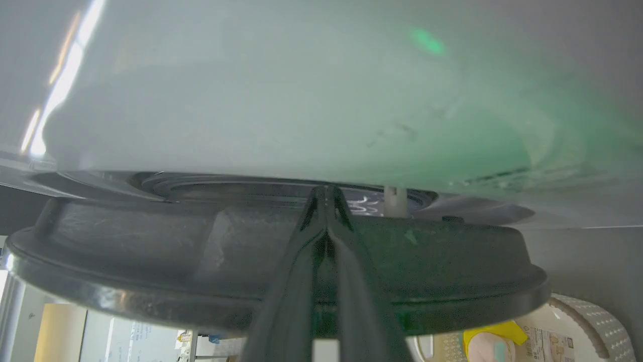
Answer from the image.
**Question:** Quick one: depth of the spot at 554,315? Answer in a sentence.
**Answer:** That's 40.5 cm.

